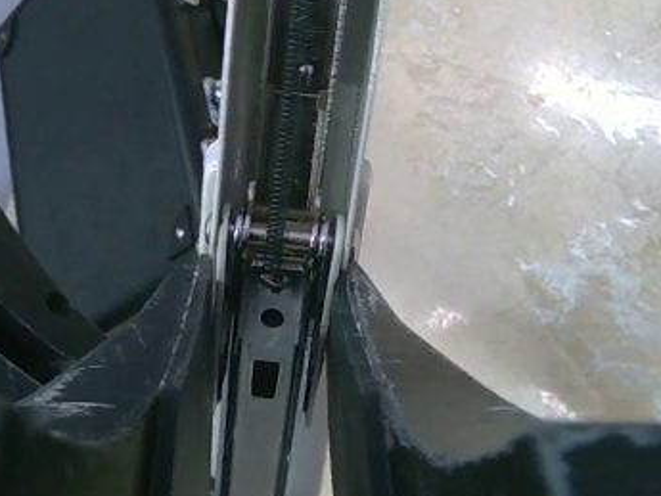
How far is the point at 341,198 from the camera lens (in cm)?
12.6

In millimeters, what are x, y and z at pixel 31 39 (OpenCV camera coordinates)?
(-233, -162, 561)

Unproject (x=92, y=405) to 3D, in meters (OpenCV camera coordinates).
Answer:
(-0.024, 0.016, 0.077)

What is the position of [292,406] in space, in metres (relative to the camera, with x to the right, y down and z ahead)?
(-0.007, 0.030, 0.145)

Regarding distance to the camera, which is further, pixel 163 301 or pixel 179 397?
pixel 163 301

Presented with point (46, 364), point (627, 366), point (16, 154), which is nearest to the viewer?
point (46, 364)

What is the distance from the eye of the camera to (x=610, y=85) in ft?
1.112

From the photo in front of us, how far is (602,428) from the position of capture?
3.5cm

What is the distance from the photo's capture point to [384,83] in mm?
418

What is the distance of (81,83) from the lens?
509 millimetres

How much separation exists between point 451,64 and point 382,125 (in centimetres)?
5.1

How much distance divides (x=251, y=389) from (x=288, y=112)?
54 mm

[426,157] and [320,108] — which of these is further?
[426,157]

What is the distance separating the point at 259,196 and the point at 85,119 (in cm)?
41.2

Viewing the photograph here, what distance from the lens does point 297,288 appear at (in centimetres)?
13.2

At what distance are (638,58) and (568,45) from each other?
0.034m

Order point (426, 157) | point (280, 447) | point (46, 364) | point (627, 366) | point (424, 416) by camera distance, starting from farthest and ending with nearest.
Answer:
point (426, 157)
point (627, 366)
point (46, 364)
point (280, 447)
point (424, 416)

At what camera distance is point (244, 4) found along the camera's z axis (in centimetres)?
11.1

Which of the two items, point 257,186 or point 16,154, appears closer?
point 257,186

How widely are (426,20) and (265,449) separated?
30.8cm

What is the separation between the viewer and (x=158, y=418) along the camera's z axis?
72 mm

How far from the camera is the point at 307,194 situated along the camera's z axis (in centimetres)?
12.7

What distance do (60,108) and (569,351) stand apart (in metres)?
0.378
